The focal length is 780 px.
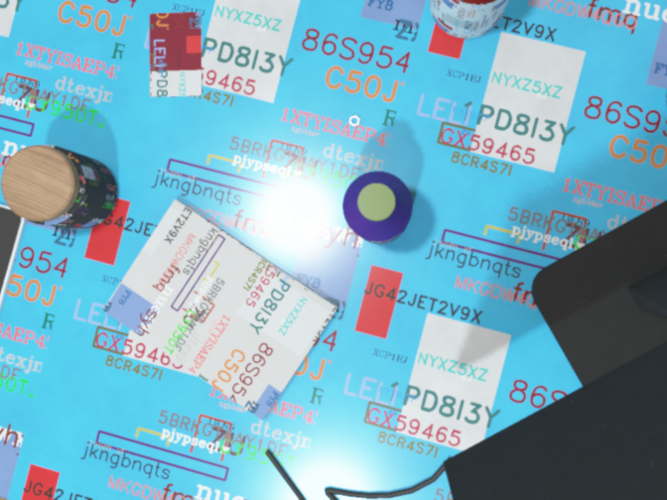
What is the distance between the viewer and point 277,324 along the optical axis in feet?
2.526

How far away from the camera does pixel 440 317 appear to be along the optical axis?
0.771 metres

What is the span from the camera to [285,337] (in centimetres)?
76.9

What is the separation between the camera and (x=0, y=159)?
0.807 metres

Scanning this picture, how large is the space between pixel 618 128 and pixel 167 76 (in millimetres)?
454

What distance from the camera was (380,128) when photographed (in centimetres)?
77.8

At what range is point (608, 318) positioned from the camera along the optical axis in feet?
2.458

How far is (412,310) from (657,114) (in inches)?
12.00

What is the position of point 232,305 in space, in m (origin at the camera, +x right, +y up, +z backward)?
(-0.100, -0.055, -0.773)

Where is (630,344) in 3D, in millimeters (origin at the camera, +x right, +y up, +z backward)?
(285, -91, -747)

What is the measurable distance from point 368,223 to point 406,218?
36 millimetres

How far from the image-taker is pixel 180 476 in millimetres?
788

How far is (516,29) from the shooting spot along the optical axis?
770 mm

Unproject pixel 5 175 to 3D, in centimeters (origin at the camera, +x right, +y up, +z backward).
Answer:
(-29.3, 6.7, -69.4)

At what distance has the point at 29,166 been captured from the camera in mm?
693

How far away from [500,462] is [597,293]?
0.893ft
